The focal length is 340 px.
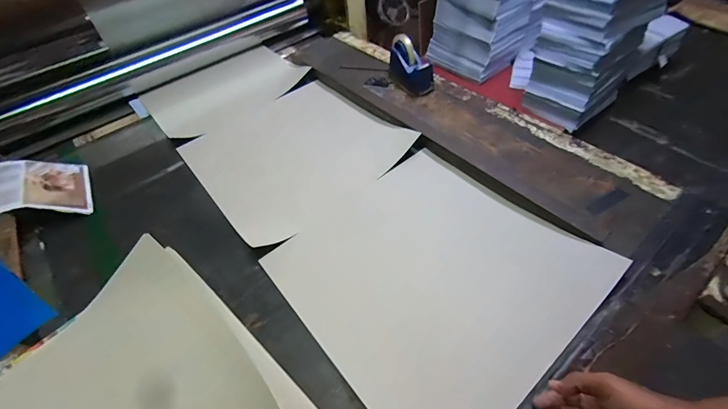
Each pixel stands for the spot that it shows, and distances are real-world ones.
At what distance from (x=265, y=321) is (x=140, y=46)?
100.3 centimetres

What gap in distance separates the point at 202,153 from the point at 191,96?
1.093ft

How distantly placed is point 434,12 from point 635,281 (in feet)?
7.37

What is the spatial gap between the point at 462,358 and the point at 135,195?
32.46 inches

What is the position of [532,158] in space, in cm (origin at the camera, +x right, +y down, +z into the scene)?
(37.7, -10.3, 76.0)

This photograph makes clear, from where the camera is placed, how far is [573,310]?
1.994 feet

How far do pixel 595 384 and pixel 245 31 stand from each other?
1.36m

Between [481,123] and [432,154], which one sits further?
[481,123]

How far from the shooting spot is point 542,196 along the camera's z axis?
64.5cm

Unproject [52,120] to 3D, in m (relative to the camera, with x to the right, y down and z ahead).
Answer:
(-0.873, -0.235, 0.954)

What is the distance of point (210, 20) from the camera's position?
1145 millimetres

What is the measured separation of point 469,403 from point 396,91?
2.587ft

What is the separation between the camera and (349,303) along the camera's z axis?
0.77 meters

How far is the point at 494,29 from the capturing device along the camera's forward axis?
2.01 m

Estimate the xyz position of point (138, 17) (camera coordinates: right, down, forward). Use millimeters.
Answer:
(-676, -561, 1020)

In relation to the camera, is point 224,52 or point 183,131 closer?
point 183,131

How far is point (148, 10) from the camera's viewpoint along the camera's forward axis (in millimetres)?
1023

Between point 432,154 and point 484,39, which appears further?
point 484,39

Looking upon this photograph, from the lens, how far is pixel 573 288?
0.60 metres

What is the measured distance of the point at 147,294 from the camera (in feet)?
1.36

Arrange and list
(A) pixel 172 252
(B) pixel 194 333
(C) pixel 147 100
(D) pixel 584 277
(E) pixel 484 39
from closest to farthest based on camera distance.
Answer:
(B) pixel 194 333 < (A) pixel 172 252 < (D) pixel 584 277 < (C) pixel 147 100 < (E) pixel 484 39

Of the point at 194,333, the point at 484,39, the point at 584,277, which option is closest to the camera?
the point at 194,333

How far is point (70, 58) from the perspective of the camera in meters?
0.97
